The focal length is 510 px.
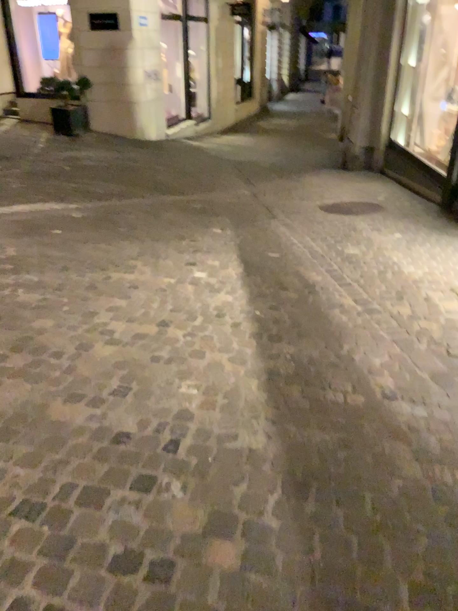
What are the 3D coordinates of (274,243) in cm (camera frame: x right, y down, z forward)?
(42, -50, 456)

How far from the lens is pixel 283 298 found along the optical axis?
3.41 metres

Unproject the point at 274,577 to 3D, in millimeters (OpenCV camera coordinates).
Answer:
(126, 759, 1382)

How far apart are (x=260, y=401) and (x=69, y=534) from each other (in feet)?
3.21

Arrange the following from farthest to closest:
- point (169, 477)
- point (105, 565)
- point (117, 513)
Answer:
point (169, 477) → point (117, 513) → point (105, 565)

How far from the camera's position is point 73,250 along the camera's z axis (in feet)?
14.0

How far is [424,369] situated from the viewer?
100 inches

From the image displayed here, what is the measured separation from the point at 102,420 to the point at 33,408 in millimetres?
318

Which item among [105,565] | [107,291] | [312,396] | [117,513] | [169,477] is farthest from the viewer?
[107,291]

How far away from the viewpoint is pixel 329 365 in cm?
256

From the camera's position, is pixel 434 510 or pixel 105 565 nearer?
pixel 105 565

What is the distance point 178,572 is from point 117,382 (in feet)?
3.56

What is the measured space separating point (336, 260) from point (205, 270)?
1.11m

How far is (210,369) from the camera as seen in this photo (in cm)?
248

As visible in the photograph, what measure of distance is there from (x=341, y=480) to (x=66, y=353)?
151 centimetres

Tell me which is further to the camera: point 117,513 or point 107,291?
point 107,291

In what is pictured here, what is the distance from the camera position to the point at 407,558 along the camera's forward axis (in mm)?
1462

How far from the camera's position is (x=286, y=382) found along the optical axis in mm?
2396

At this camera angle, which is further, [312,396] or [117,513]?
[312,396]

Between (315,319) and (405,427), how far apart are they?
1.11 metres

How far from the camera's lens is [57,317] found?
9.84 feet

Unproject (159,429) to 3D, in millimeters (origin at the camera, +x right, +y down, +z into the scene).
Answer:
(-270, 518, 2010)

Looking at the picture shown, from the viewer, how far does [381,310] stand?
325cm
